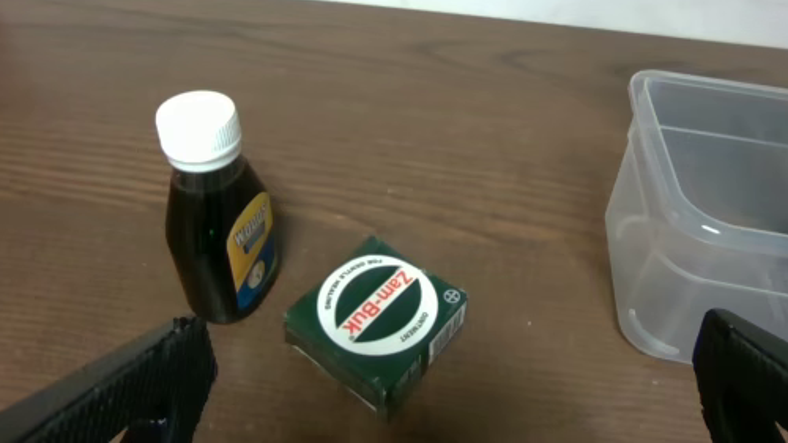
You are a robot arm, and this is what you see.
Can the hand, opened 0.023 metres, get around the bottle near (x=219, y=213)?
No
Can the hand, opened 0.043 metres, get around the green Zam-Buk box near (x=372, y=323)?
No
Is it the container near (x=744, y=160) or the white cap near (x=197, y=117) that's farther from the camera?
In this photo, of the container near (x=744, y=160) and the white cap near (x=197, y=117), the more distant one is the container.
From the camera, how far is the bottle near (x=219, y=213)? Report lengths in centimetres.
The bottle near (x=219, y=213) lies at roughly 21.5 centimetres from the camera.
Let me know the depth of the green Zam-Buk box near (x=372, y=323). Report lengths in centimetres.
The green Zam-Buk box near (x=372, y=323) is at a depth of 23.1 centimetres.
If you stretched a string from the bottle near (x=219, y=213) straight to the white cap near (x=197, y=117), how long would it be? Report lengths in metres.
The distance of the bottle near (x=219, y=213) from the white cap near (x=197, y=117) is about 0.042 metres.
